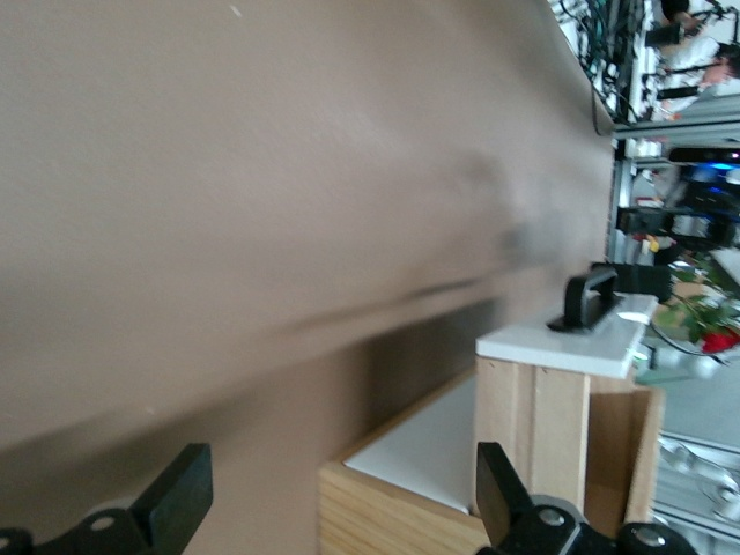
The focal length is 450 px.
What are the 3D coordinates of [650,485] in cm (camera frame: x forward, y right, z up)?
(32.5, 20.3, -14.8)

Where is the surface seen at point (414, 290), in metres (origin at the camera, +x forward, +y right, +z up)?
(0.426, 0.039, -0.008)

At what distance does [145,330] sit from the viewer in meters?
0.209

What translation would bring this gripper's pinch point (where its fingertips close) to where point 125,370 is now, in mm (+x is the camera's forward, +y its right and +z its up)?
(38, -103, 22)

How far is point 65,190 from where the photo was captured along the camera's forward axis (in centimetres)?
17.6

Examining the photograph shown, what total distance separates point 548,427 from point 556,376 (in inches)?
1.21

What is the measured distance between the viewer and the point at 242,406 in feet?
0.862

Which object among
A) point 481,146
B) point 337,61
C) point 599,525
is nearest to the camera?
point 337,61

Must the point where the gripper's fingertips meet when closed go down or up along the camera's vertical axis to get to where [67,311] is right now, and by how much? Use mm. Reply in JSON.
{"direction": "up", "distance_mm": 50}

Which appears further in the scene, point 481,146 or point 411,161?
point 481,146

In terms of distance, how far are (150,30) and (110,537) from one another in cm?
19.9

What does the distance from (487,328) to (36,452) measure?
517 mm

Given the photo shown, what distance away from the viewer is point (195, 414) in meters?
0.237

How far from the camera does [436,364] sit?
0.485 metres

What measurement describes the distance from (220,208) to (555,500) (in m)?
0.200

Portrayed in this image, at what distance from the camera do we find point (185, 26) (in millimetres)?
209

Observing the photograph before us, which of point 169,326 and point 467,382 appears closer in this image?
point 169,326

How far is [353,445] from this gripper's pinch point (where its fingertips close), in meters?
0.215

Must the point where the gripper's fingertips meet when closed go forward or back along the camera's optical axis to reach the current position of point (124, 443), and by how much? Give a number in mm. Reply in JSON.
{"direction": "forward", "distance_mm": 42}

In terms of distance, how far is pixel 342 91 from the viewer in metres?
0.308

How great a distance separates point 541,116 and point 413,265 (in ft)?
1.476

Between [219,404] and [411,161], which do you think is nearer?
[219,404]

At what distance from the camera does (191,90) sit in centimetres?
21.6

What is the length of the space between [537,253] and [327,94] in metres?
0.575

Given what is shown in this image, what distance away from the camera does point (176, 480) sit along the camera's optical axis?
124 millimetres

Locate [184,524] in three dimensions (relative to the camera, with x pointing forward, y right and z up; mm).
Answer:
(128, -55, -70)

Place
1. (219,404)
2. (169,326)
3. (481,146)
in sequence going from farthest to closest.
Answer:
(481,146)
(219,404)
(169,326)
